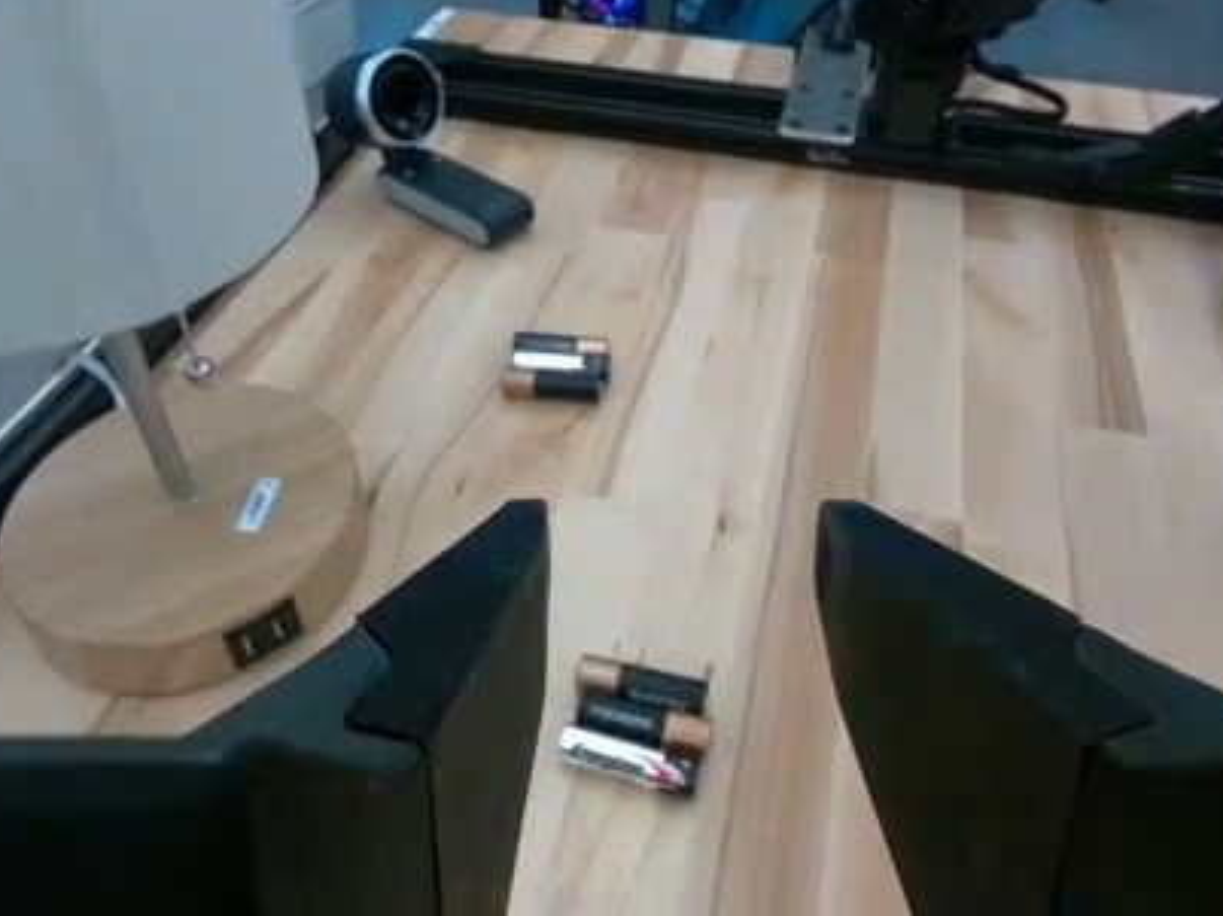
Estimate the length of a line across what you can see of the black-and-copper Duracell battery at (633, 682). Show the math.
True size ≈ 4.6 cm
Opposite edges: (580, 669), (703, 700)
Apparent size = √((703 − 580)² + (700 − 669)²) = 127 px
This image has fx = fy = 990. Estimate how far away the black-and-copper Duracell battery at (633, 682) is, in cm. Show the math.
Depth = focal length × true size / apparent size = 990 × 4.6 / 127 = 35.9 cm
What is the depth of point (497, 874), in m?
0.077
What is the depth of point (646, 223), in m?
0.610
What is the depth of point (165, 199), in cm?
24.9
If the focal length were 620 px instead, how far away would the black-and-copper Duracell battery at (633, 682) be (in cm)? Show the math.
Depth = focal length × true size / apparent size = 620 × 4.6 / 127 = 22.5 cm
